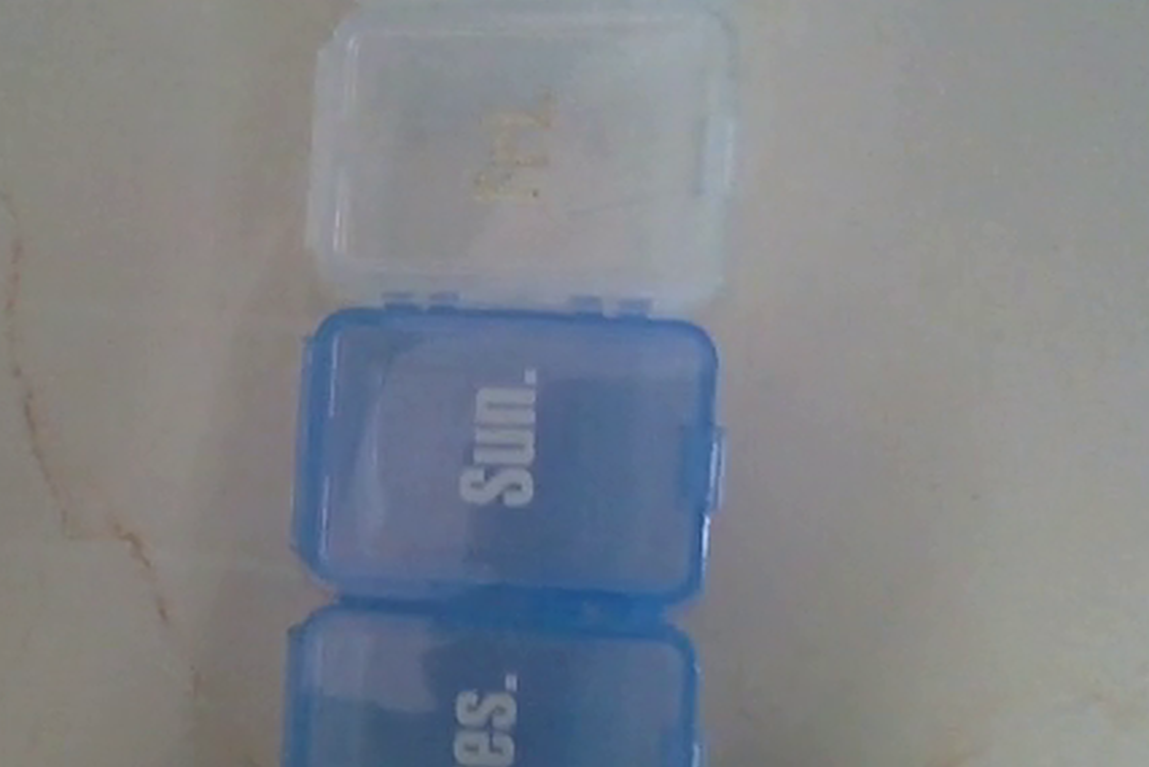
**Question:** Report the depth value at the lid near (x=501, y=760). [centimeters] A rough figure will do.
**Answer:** 10 centimeters.

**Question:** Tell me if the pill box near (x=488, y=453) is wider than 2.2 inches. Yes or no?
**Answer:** No.

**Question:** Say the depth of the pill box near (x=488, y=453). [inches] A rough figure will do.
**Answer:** 4 inches.

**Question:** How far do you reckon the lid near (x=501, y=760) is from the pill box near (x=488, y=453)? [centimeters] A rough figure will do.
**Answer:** 3 centimeters.

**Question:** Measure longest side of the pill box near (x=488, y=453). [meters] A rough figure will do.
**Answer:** 0.04 meters.

